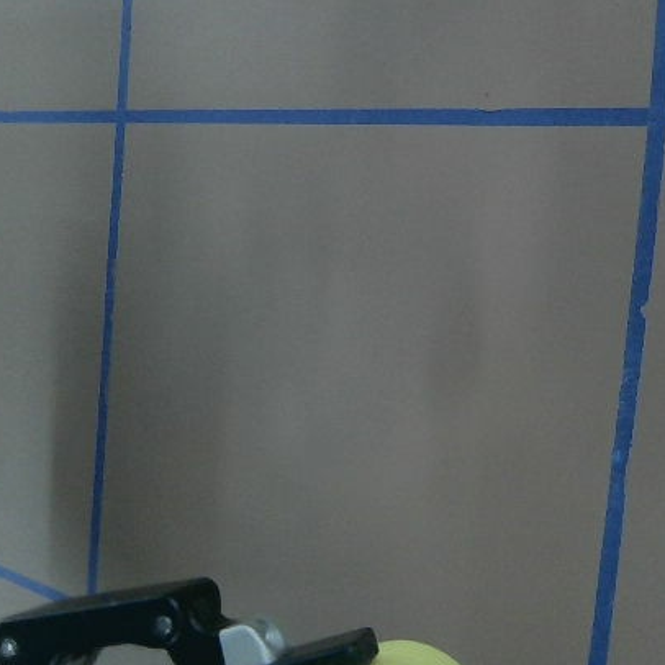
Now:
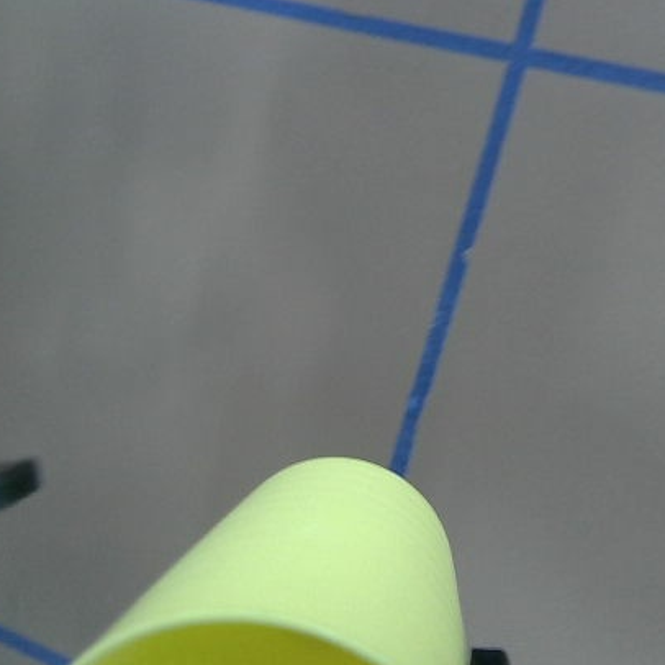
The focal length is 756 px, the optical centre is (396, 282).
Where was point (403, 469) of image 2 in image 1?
[619, 519]
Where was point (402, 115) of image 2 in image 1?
[555, 192]
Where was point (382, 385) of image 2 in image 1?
[583, 445]
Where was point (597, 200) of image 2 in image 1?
out of view
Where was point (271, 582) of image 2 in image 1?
out of view
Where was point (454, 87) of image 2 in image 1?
[601, 158]
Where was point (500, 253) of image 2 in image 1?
out of view
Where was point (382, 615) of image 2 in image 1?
out of view
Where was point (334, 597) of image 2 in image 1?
out of view
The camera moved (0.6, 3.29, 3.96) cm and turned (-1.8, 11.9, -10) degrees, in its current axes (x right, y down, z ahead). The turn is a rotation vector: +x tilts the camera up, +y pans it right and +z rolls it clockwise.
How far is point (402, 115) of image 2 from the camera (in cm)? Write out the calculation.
Same point in image 1: (555, 192)
Lens distortion: small
With the camera's turn undone = (555, 192) rotated by (1.8, -11.9, 10) degrees = (412, 185)
Shift in y = 185 - 115 = 70 px
Pixels from centre = 185 - 282 = -97 px
Depth = (focal length * move down - pixels from centre * move ahead) / shift = (756 * 3.29 - (-97) * 3.96) / 70 = (2487.24 - (-384.12)) / 70 = 2871.36 / 70 = 41.0 cm
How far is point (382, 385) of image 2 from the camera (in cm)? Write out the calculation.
Same point in image 1: (583, 445)
Lens distortion: small
With the camera's turn undone = (583, 445) rotated by (1.8, -11.9, 10) degrees = (395, 432)
Shift in y = 432 - 385 = 47 px
Pixels from centre = 432 - 282 = 150 px
Depth = (focal length * move down - pixels from centre * move ahead) / shift = (756 * 3.29 - 150 * 3.96) / 47 = (2487.24 - 594) / 47 = 1893.24 / 47 = 40.3 cm
